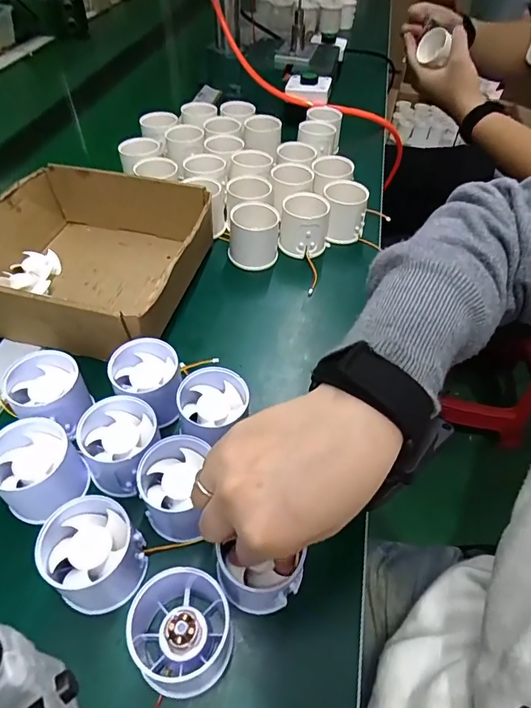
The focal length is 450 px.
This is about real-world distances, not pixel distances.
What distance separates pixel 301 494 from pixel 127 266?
0.36m

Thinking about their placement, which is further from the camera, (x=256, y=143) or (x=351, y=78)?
(x=351, y=78)

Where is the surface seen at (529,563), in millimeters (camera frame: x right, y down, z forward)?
(160, 127, 271)

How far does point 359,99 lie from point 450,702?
1101 mm

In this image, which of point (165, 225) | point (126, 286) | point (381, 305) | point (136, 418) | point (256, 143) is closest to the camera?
point (381, 305)

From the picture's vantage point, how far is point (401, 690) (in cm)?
36.2

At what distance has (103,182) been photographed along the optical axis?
487mm

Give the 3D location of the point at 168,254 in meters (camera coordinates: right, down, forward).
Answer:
(-0.110, -0.113, 0.508)

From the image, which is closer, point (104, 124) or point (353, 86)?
point (353, 86)

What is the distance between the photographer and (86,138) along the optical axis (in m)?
1.28

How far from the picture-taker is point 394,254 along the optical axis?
0.28 m

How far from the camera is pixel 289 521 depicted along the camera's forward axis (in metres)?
0.20

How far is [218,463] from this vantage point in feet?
0.72

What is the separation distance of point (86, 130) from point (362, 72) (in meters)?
0.78

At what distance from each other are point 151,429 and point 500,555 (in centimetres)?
24.9

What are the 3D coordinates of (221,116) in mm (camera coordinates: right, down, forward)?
(-62, -340, 642)

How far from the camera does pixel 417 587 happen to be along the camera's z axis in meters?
0.46

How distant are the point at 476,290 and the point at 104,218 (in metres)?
0.42

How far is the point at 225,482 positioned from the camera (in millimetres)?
206

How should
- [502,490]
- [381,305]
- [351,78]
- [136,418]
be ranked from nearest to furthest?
[381,305] → [136,418] → [351,78] → [502,490]

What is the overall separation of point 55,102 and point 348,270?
109.2 cm

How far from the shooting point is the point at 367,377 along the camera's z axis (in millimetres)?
213

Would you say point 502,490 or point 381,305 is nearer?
point 381,305
